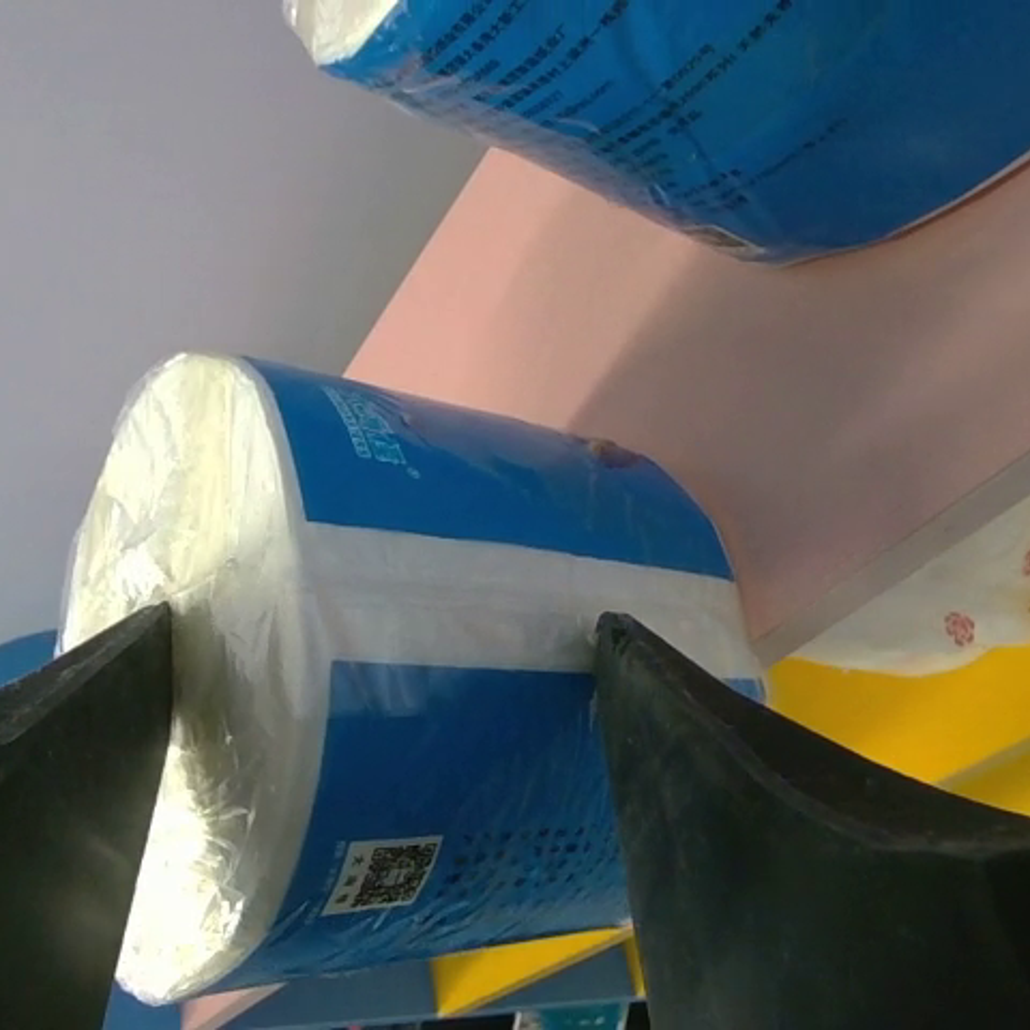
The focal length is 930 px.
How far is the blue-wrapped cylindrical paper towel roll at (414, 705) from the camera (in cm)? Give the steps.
Physical size ~ 9.1 cm
Endpoints: (360, 384), (455, 949)
Size in pixels = sqrt((455 - 360)**2 + (949 - 384)**2) = 573 px
Distance = focal length * physical size / size in pixels = 930 * 9.1 / 573 = 14.8 cm
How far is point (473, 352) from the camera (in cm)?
29.4
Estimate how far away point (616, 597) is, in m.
0.15
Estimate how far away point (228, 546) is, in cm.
13.7
